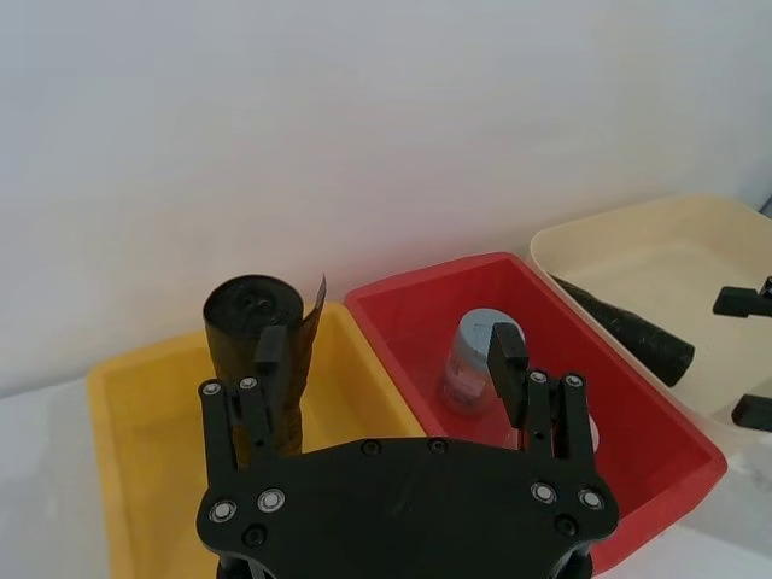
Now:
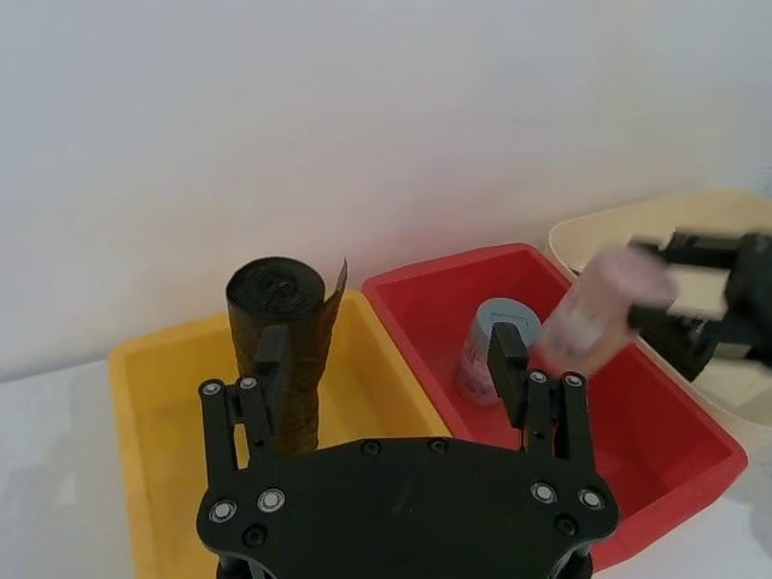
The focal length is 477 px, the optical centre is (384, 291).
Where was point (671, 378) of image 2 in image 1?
[651, 384]
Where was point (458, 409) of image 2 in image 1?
[443, 419]
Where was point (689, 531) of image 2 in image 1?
[672, 536]
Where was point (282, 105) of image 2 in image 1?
[260, 120]
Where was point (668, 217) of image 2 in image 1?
[649, 222]
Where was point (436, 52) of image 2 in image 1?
[412, 66]
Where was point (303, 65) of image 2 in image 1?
[279, 81]
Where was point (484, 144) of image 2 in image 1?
[463, 155]
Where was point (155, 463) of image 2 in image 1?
[135, 483]
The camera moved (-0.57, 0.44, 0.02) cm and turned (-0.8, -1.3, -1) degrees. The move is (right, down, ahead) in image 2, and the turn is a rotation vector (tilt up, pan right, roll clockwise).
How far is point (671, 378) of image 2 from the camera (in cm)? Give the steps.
Same point in image 1: (651, 384)
Lens distortion: small
Without the rotation = (651, 384) rotated by (0.8, 1.3, 1) degrees = (663, 383)
Shift in x = 663 - 671 = -8 px, too small to triangulate
Estimated depth ≈ 36.2 cm
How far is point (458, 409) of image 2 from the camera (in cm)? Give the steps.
Same point in image 1: (443, 419)
Lens distortion: small
Without the rotation = (443, 419) rotated by (0.8, 1.3, 1) degrees = (452, 413)
Shift in x = 452 - 458 = -6 px, too small to triangulate
Estimated depth ≈ 40.2 cm
